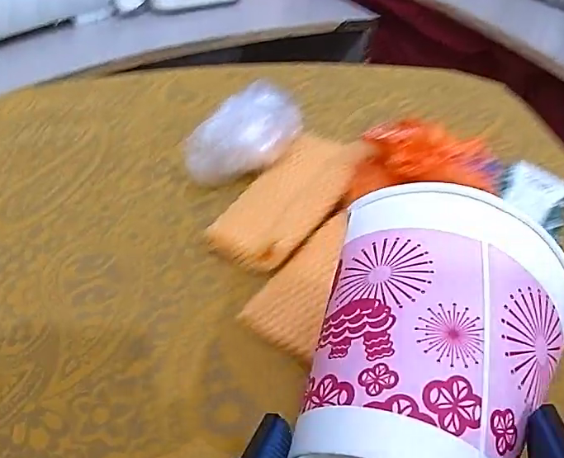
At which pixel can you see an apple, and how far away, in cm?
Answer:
No apple in view, so I can't say.
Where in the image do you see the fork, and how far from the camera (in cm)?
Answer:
I can't find the fork in this picture.
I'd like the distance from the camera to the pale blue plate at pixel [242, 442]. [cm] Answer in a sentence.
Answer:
I don't see the pale blue plate anywhere in the frame.
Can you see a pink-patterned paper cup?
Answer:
yes
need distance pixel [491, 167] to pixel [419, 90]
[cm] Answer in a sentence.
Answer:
My estimate is 19.2 cm.
